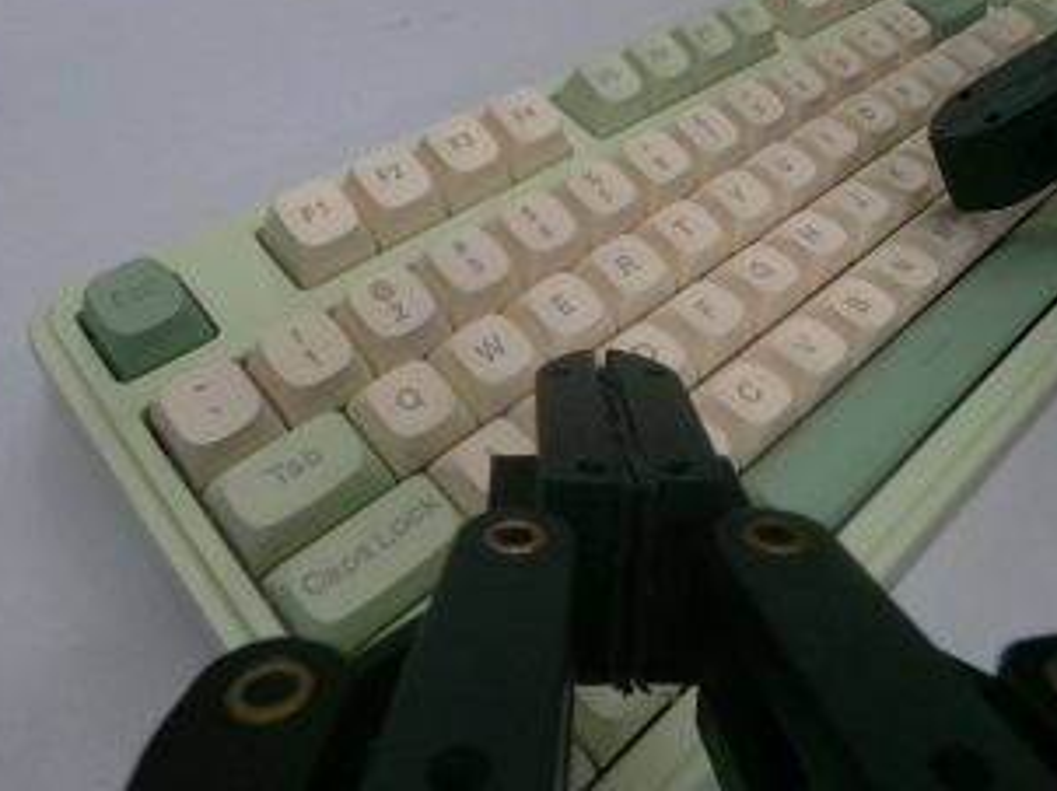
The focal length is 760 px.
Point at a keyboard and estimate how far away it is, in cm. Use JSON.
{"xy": [684, 208], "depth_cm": 17.4}
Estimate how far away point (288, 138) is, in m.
0.229
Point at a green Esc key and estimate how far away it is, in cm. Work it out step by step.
Pixel: (148, 327)
Edges: (115, 269), (167, 360)
Size in the image = sqrt((167 - 115)^2 + (360 - 269)^2) = 105 px
Real size: about 1.9 cm
Distance from the camera = focal length * real size / size in the image = 760 * 1.9 / 105 = 13.8 cm
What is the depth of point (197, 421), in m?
0.127
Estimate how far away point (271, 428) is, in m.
0.133
